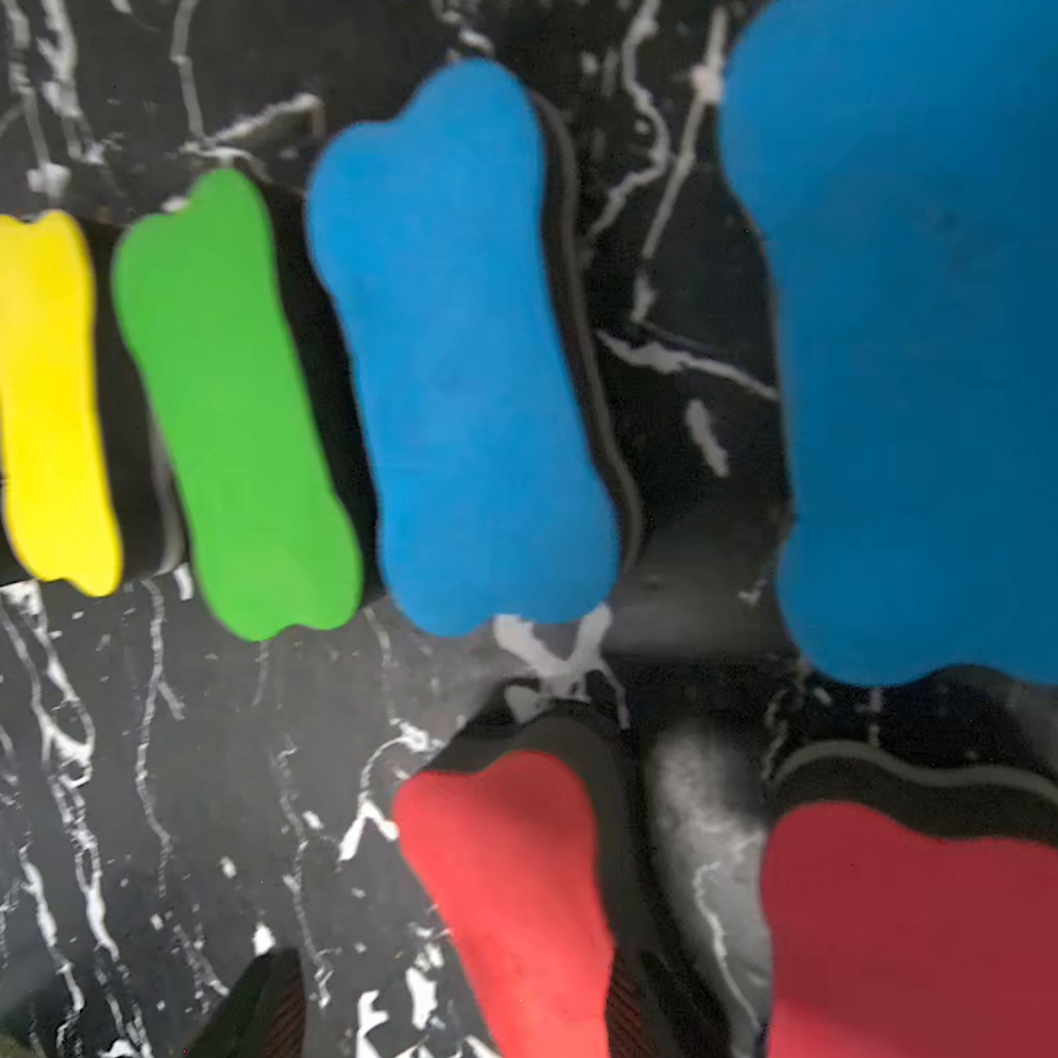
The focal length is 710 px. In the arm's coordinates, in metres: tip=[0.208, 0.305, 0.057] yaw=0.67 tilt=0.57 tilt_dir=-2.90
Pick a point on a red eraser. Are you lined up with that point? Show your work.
Red eraser: at (514, 904)
Where the gripper would land: (533, 889)
Gap right in the image: about -0.004 m
Gap up in the image: about -0.003 m
Image right, in the arm's axes = (cos(yaw), sin(yaw)) = (cos(0.67), sin(0.67)) = (0.784, 0.621)
Image up, in the arm's axes = (-sin(yaw), cos(yaw)) = (-0.621, 0.784)
Move = gap right * image right + gap up * image up = -0.004 * (0.784, 0.621) + (-0.003) * (-0.621, 0.784) = (-0.001, -0.005) m
Goal = tip + move = (0.208, 0.305) + (-0.001, -0.005) = (0.207, 0.300) m
Distance to move = sqrt((-0.001)^2 + (-0.005)^2) = 0.005 m
Lined up (within 0.02 m)? 0.005 < 0.02, so yes
